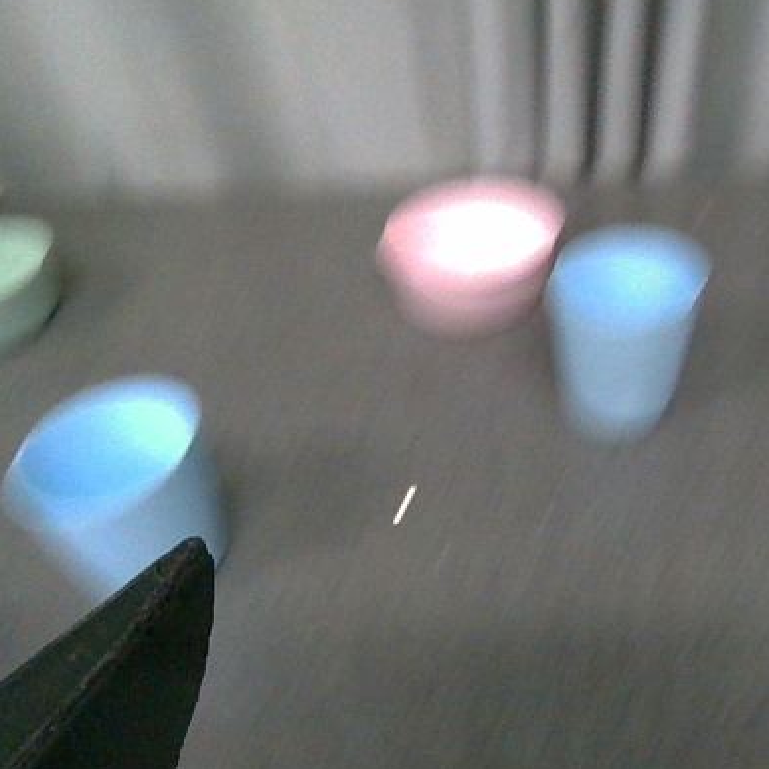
1. What lateral offset separates the cup at (625, 281) from the gripper's fingertips? I need it in inches. Positive means right.
+3.0
2. fingertips to the cup at (625, 281), forward component along the approach axis only? I need it in inches.
12.8
